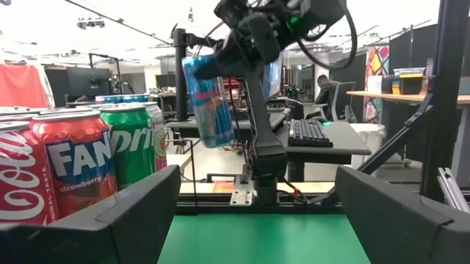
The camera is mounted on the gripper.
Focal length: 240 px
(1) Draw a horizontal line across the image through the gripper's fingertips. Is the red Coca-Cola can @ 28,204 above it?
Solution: no
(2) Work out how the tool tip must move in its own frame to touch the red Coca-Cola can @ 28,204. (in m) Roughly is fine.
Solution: left by 0.15, down by 0.04, forward by 0.03
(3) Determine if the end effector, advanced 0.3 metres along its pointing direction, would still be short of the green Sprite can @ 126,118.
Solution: no
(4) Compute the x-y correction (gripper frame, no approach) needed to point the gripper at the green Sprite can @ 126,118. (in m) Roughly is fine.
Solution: left by 0.14, down by 0.02
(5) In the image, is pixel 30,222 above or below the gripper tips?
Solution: below
